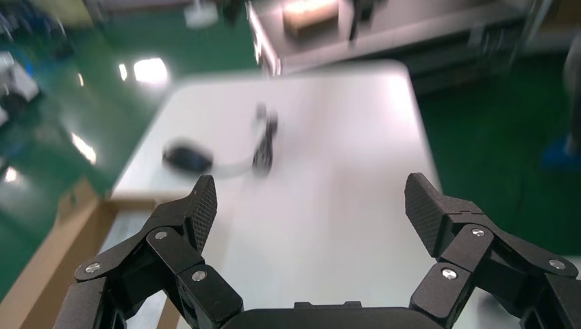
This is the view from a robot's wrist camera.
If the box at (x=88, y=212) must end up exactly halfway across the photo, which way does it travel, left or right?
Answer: right
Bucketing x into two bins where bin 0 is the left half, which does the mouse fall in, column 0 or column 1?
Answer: column 0
